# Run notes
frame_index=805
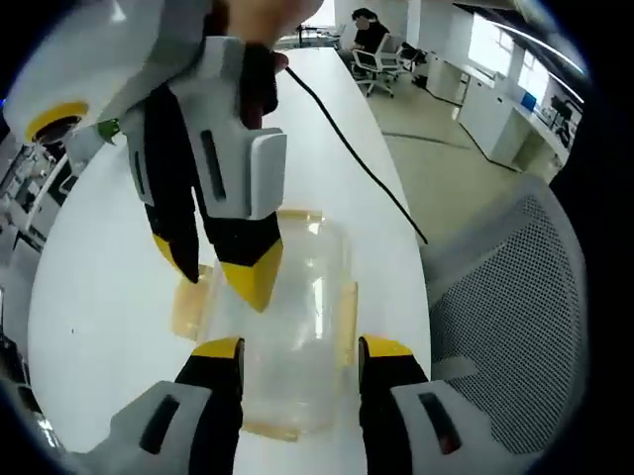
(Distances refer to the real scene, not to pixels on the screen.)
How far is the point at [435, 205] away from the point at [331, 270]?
around 1352 millimetres
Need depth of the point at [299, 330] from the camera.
around 198 millimetres
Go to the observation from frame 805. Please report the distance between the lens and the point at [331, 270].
around 228 millimetres
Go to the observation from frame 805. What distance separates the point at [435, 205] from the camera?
around 1252 millimetres
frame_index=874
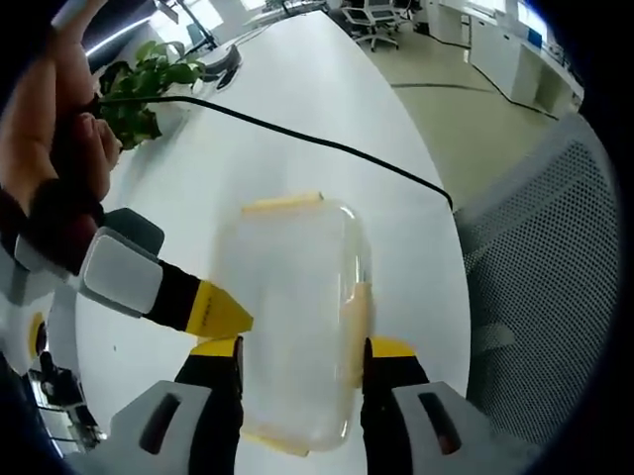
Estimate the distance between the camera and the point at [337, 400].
around 151 millimetres
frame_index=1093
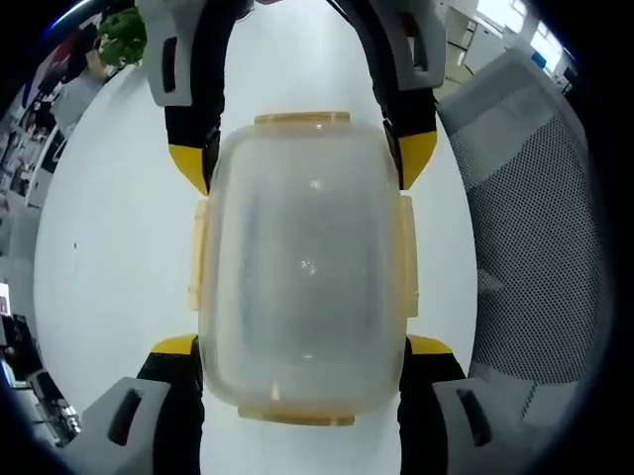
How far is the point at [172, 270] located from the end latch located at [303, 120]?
around 186 millimetres
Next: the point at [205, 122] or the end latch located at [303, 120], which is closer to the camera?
the point at [205, 122]
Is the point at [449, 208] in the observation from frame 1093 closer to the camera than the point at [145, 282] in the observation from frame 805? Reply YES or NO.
YES
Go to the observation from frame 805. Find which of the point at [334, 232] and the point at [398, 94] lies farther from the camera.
the point at [398, 94]
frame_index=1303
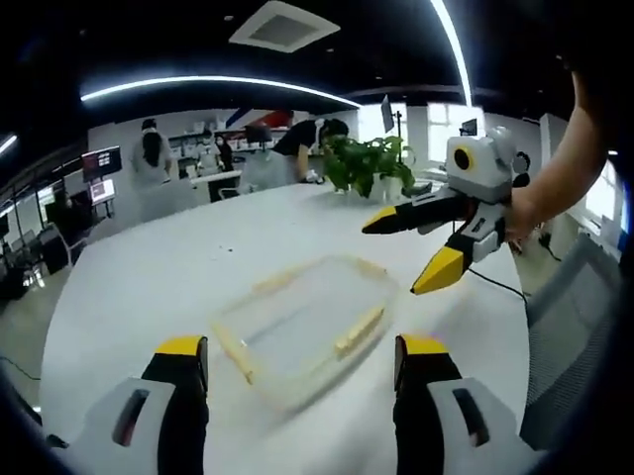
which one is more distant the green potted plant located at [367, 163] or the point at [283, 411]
the green potted plant located at [367, 163]
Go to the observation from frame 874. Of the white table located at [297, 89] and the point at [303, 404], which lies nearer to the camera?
the point at [303, 404]
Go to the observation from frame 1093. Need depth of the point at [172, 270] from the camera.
around 176 millimetres
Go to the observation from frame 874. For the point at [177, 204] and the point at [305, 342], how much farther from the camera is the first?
around 128 millimetres
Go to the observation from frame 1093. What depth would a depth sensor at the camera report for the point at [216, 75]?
around 73 millimetres
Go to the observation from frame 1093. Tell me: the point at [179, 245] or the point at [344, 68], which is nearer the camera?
the point at [179, 245]
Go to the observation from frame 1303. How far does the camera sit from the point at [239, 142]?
around 5047 millimetres
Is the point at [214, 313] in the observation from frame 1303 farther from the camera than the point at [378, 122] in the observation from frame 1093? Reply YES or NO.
YES
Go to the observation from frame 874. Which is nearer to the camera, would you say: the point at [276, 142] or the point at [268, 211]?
the point at [268, 211]
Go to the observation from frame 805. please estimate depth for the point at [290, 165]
around 317 millimetres
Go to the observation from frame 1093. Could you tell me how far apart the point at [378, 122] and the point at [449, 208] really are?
around 119 millimetres
